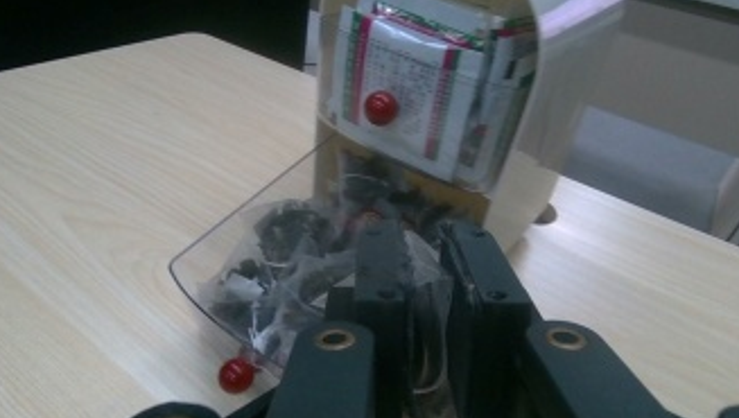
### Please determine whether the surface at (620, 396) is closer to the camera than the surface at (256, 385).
Yep

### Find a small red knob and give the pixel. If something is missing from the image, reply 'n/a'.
(236, 373)

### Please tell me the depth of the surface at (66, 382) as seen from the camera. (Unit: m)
0.257 m

